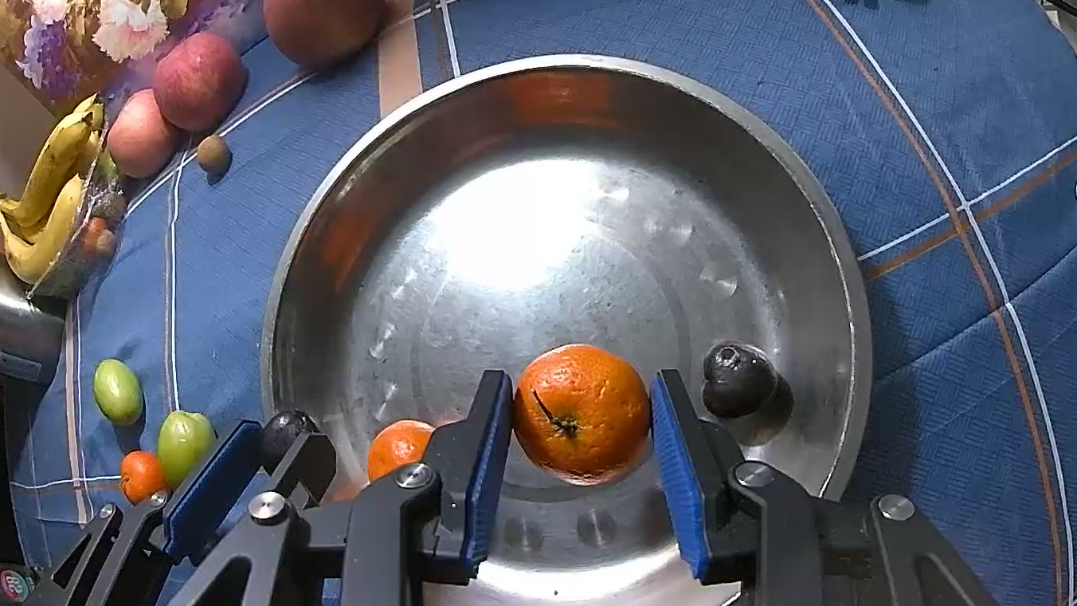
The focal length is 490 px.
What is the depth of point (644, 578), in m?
0.15
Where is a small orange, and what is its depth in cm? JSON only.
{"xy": [579, 414], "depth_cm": 10.8}
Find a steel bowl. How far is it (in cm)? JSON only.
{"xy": [539, 205], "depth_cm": 20.4}
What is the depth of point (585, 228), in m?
0.20
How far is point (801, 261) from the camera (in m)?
0.16
